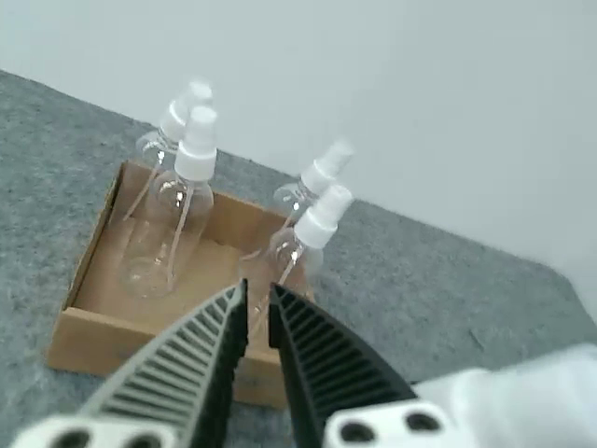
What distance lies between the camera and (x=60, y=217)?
404 millimetres

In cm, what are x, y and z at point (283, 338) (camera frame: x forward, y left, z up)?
(11.6, 0.4, -3.0)

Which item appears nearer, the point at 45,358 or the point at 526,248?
the point at 45,358

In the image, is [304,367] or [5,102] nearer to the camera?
[304,367]

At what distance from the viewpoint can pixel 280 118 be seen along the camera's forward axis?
0.602 m

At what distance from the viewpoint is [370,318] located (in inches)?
19.56

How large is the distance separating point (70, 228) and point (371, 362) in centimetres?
38.5

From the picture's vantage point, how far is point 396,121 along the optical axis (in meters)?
0.612

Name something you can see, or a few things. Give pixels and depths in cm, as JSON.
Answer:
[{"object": "box", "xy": [93, 345], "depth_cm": 29.0}]

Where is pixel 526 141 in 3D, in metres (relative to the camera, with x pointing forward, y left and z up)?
(0.634, -0.341, 0.133)

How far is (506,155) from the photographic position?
2.131ft

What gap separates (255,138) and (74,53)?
25.2 cm

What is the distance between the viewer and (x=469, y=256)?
0.702m

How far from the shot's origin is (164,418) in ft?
0.259

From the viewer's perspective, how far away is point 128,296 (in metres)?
0.382

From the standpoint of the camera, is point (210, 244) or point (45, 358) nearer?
point (45, 358)

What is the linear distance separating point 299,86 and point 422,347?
1.220ft

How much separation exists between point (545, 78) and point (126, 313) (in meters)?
0.594
